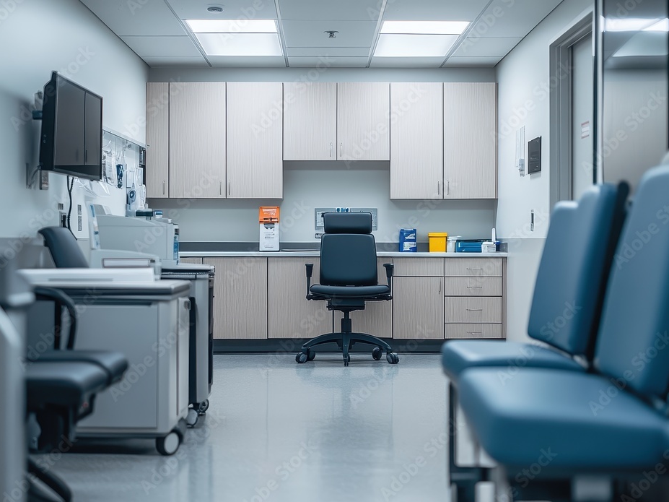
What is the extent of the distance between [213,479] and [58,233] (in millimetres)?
1526

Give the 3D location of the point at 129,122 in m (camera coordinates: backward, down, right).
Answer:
(-5.13, -1.04, -1.66)

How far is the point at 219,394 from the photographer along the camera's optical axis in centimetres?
394

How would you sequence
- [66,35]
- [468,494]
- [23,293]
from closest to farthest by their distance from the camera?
[23,293], [468,494], [66,35]

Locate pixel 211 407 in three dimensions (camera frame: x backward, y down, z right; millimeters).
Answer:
(-3597, 884, -695)

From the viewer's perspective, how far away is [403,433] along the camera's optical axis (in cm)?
307

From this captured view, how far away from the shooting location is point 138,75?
17.9ft

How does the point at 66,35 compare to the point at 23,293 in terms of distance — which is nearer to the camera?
the point at 23,293

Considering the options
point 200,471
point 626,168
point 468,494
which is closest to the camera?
point 468,494

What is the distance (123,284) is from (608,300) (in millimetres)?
1865

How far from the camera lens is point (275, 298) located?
17.7 feet

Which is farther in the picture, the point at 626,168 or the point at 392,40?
the point at 392,40

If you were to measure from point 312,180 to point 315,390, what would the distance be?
8.06 ft

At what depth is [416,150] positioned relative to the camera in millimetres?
5649

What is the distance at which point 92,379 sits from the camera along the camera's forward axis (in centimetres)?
186

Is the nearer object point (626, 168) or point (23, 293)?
point (23, 293)

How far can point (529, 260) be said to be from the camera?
188 inches

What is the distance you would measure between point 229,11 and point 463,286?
113 inches

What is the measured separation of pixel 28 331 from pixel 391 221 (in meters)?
3.72

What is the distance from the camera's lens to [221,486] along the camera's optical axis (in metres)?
2.36

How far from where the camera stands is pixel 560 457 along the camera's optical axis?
127 cm

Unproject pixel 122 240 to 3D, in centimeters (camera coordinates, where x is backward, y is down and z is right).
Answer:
(-334, -6, -112)

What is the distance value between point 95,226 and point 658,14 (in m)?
2.90
